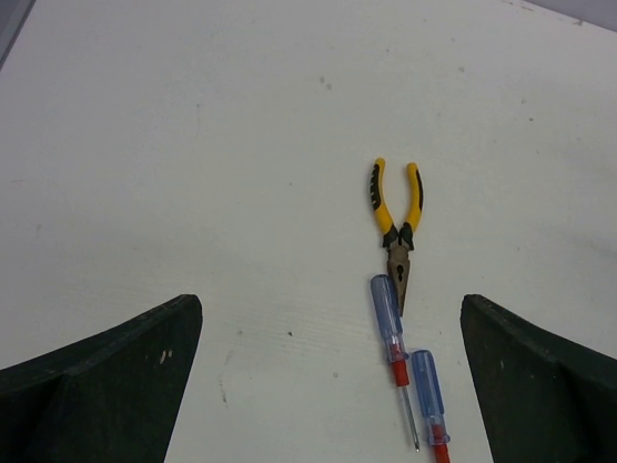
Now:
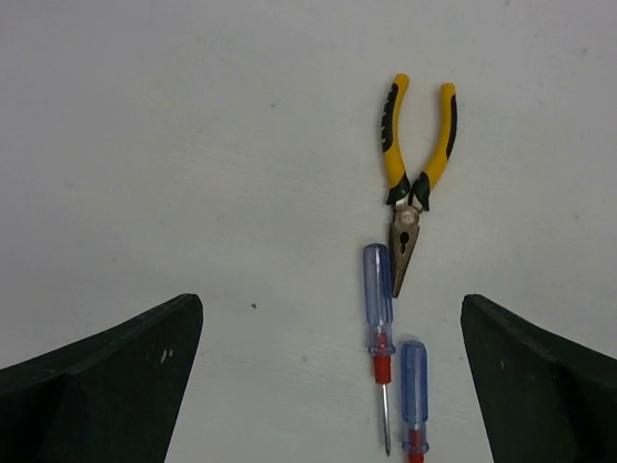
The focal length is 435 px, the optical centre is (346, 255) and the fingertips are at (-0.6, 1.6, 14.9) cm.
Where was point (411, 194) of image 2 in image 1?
[399, 238]
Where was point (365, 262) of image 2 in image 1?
[373, 289]
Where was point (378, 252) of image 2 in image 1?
[384, 280]
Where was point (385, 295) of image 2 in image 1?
[394, 312]
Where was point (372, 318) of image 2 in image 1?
[386, 331]
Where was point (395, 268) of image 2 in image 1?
[397, 292]
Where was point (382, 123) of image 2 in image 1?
[371, 190]
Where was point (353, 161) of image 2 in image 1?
[353, 218]
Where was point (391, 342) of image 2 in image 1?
[404, 350]
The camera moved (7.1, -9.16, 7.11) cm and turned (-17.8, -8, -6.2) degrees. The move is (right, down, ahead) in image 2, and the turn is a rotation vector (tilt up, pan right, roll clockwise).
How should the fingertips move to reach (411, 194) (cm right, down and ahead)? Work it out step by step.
Same point in image 1: (399, 238)
Lens distortion: small
Without the rotation = (399, 238) rotated by (17.8, 8, 6.2) degrees = (477, 104)
Disparity in y = 104 - 194 = -90 px
Pixels from centre = 104 - 255 = -151 px
Depth = (focal length * move down - pixels from centre * move ahead) / disparity = (435 * (-9.16) - (-151) * 7.11) / (-90) = (-3984.6 - (-1073.61)) / (-90) = -2910.99 / (-90) = 32.3 cm
Right of the camera = (x - centre x) * depth / focal length = (411 - 346) * 32.3 / 435 = 4.8 cm
Down from the camera = (y - centre y) * depth / focal length = (194 - 255) * 32.3 / 435 = -4.5 cm
Offset = (right, down, depth) - fingertips = (4.8, -4.5, 32.3) - (-0.6, 1.6, 14.9) = (5.4, -6.1, 17.4) cm
Between the fingers? no
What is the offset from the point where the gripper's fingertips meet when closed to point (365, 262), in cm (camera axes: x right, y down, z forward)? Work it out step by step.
Same point in image 1: (373, 289)
Lens distortion: small
Without the rotation = (373, 289) rotated by (17.8, 8, 6.2) degrees = (440, 158)
Disparity in y = 158 - 262 = -104 px
Pixels from centre = 158 - 255 = -97 px
Depth = (focal length * move down - pixels from centre * move ahead) / disparity = (435 * (-9.16) - (-97) * 7.11) / (-104) = (-3984.6 - (-689.67)) / (-104) = -3294.93 / (-104) = 31.7 cm
Right of the camera = (x - centre x) * depth / focal length = (365 - 346) * 31.7 / 435 = 1.4 cm
Down from the camera = (y - centre y) * depth / focal length = (262 - 255) * 31.7 / 435 = 0.5 cm
Offset = (right, down, depth) - fingertips = (1.4, 0.5, 31.7) - (-0.6, 1.6, 14.9) = (2.0, -1.1, 16.8) cm
Between the fingers? no
